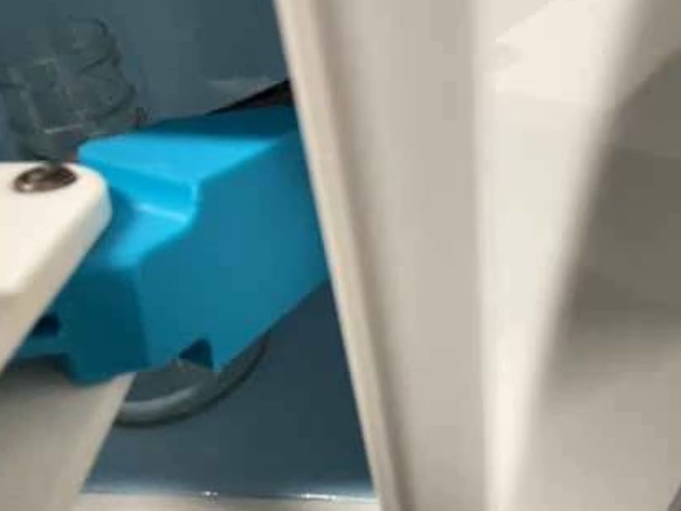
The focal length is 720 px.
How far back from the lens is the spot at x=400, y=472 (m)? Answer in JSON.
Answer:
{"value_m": 0.09}
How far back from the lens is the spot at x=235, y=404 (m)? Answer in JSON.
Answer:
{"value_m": 0.29}
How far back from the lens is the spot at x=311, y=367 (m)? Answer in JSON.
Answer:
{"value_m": 0.29}
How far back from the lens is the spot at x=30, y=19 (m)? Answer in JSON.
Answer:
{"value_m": 0.29}
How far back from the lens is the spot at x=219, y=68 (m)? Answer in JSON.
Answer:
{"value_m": 0.29}
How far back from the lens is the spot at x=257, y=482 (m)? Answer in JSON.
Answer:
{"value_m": 0.26}
